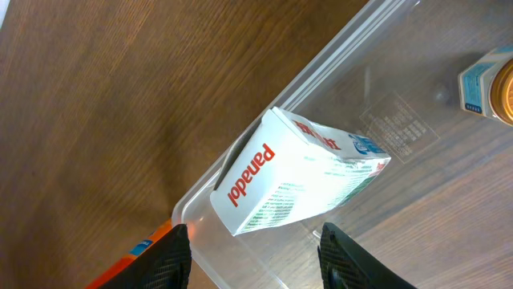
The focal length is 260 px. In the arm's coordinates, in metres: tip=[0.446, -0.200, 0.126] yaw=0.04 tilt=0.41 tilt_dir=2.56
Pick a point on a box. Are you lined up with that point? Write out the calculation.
Box: pixel (300, 164)
Spot straight below the gripper: (265, 220)
Gap right in the picture ≈ 0.013 m
Gap up in the picture ≈ 0.025 m
Picture right, in the arm's axes = (cos(yaw), sin(yaw)) = (cos(0.04), sin(0.04)) = (0.999, 0.040)
Picture up, in the arm's axes = (-sin(yaw), cos(yaw)) = (-0.040, 0.999)
Move = gap right * picture right + gap up * picture up = 0.013 * (0.999, 0.040) + 0.025 * (-0.040, 0.999) = (0.012, 0.025) m
Goal = tip + move = (0.446, -0.200) + (0.012, 0.025) = (0.458, -0.175) m
Length of the move = sqrt(0.012^2 + 0.025^2) = 0.028 m
Lined up (within 0.02 m)? 0.028 >= 0.02, so no
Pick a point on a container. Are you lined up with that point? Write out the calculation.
Container: pixel (374, 89)
Spot straight below the gripper: (265, 220)
Gap right in the picture ≈ 0.045 m
Gap up in the picture ≈ 0.052 m
Picture right, in the arm's axes = (cos(yaw), sin(yaw)) = (cos(0.04), sin(0.04)) = (0.999, 0.040)
Picture up, in the arm's axes = (-sin(yaw), cos(yaw)) = (-0.040, 0.999)
Move = gap right * picture right + gap up * picture up = 0.045 * (0.999, 0.040) + 0.052 * (-0.040, 0.999) = (0.043, 0.054) m
Goal = tip + move = (0.446, -0.200) + (0.043, 0.054) = (0.489, -0.146) m
Length of the move = sqrt(0.043^2 + 0.054^2) = 0.069 m
Lined up (within 0.02 m)? 0.069 >= 0.02, so no
